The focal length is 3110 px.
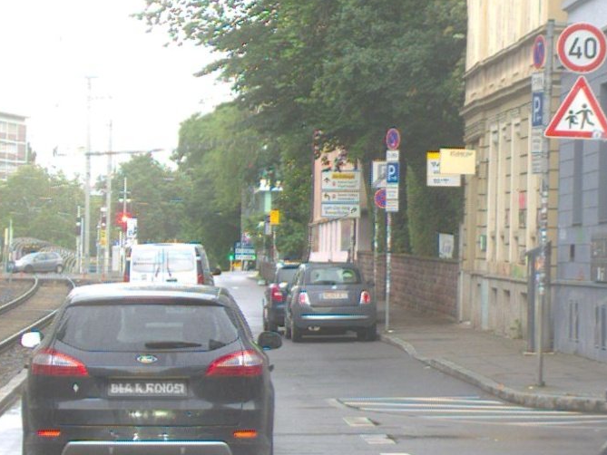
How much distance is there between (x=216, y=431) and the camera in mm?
21064

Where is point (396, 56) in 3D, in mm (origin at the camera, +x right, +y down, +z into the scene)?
(1982, -3647, 66900)

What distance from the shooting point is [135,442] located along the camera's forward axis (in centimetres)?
2094

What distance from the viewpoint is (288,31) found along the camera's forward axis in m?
76.9

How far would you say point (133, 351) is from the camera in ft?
69.1

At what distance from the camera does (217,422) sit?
21053 mm

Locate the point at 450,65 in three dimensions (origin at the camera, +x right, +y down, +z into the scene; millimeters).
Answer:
(3137, -3434, 66750)

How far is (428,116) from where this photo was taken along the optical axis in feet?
219

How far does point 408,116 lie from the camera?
2658 inches

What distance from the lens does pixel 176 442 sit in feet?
68.8

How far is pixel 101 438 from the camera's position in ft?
68.9

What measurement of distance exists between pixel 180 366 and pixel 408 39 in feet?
153

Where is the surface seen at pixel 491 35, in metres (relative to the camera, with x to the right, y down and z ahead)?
(3.98, -4.04, 66.20)
